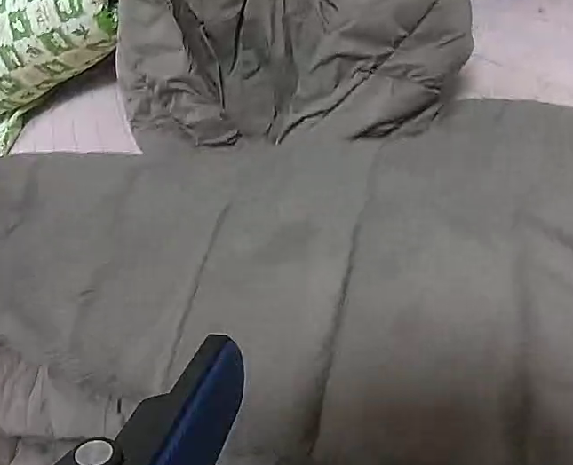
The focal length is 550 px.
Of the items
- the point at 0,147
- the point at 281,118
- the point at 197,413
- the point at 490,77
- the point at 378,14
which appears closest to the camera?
the point at 197,413

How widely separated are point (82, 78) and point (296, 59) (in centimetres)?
46.8

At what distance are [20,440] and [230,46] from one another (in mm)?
334

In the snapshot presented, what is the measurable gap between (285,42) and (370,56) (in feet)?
0.343

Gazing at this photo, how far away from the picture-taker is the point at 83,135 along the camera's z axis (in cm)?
64.2

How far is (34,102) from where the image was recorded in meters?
0.743

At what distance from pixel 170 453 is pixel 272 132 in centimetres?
34.4

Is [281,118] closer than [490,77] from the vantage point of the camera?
No

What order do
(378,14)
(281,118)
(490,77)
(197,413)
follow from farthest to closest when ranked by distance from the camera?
(281,118)
(490,77)
(378,14)
(197,413)

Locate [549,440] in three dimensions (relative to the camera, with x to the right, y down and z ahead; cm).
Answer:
(8.8, 7.6, 16.6)

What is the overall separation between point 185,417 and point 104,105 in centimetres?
64.6

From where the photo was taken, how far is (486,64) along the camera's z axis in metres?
0.382

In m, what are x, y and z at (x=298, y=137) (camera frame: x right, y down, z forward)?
(0.007, -0.061, 0.352)

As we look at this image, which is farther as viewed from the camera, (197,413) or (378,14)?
(378,14)

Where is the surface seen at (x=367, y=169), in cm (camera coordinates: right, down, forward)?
(4.4, -3.4, 29.7)

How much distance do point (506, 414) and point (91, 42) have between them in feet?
1.919

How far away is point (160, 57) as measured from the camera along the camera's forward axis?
388 millimetres

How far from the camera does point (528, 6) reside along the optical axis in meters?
0.413

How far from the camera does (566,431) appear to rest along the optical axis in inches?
6.47

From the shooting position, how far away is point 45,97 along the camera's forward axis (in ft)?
2.483

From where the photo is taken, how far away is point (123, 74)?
413mm

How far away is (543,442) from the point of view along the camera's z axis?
0.549 feet

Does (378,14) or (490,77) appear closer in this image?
(378,14)
